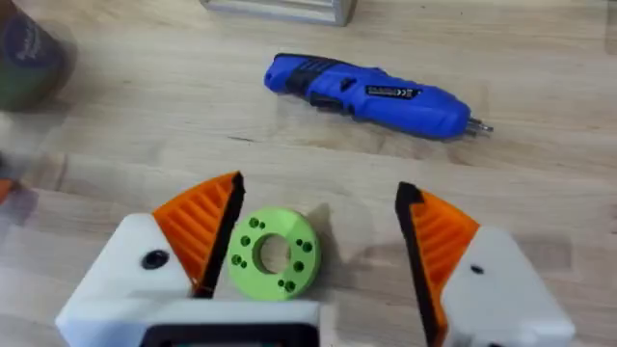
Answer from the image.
Planning a pinch grasp on the screwdriver: how wide is it? Measure in cm.

4.7 centimetres

In this picture, how far from the camera is the green disc? Measure in cm.

34.4 centimetres

How far is the screwdriver near (371, 92) away from the green disc near (272, 254)? Measure in cm.

18.2 centimetres

From the image, estimate how long the screwdriver really is. Measure in cm.

22.0 centimetres

